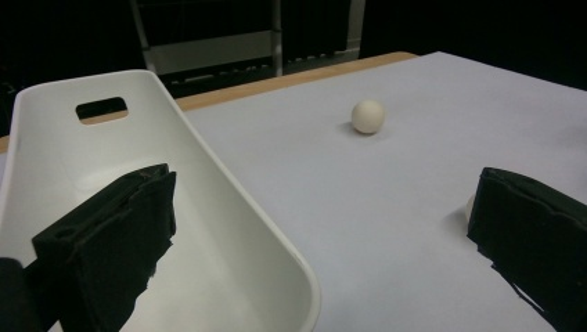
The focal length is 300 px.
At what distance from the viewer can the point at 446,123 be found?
391 millimetres

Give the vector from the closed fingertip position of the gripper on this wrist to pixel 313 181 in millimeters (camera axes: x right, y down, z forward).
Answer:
(10, 9, 178)

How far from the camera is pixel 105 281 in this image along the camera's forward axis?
6.0 cm

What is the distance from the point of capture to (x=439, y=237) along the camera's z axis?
0.780 feet

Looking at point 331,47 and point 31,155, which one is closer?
point 31,155

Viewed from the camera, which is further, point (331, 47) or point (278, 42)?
point (331, 47)

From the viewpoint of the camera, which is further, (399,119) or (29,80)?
(29,80)

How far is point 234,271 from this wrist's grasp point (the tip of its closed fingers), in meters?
0.12

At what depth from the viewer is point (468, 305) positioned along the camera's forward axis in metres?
0.19

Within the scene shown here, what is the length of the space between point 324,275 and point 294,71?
2237mm

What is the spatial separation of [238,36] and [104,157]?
1.69 meters

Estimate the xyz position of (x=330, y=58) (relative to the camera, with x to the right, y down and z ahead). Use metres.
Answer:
(0.329, -0.927, 2.591)

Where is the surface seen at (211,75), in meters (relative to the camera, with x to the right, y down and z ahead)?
(-0.583, -0.651, 2.153)

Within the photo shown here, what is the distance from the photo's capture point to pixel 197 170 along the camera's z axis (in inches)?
7.88

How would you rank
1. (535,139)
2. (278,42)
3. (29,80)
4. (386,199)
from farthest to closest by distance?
(278,42) → (29,80) → (535,139) → (386,199)

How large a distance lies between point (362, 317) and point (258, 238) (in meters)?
0.10

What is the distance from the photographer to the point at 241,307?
18.7 cm

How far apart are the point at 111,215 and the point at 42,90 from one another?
0.820 feet

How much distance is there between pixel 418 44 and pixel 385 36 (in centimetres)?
22.8

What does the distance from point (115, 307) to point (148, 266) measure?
12mm

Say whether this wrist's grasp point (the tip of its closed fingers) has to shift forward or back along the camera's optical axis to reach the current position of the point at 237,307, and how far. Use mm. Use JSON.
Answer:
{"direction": "forward", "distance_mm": 74}

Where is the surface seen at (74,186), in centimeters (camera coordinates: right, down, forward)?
(-19.9, 1.8, 27.1)

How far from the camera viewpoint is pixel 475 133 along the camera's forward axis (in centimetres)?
37.2

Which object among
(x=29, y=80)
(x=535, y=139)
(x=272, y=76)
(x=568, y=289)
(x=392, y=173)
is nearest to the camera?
(x=568, y=289)

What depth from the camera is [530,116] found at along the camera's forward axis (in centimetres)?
41.2

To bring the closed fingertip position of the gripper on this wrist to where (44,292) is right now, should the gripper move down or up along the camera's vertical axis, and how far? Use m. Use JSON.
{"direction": "down", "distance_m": 0.017}

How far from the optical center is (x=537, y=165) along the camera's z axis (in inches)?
12.57
